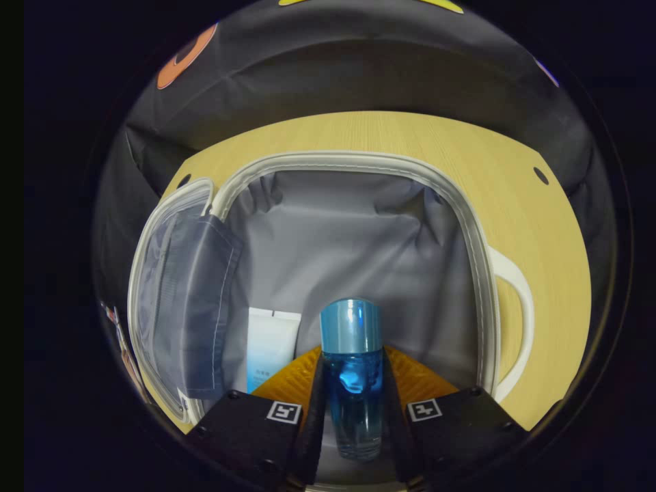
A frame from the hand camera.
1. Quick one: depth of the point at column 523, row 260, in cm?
18.0
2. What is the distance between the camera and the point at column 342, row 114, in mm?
390
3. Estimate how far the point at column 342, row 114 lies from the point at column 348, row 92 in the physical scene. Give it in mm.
65
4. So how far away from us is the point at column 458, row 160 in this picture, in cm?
27.4
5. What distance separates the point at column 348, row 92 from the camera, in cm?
33.2
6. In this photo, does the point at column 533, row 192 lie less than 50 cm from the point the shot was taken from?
yes
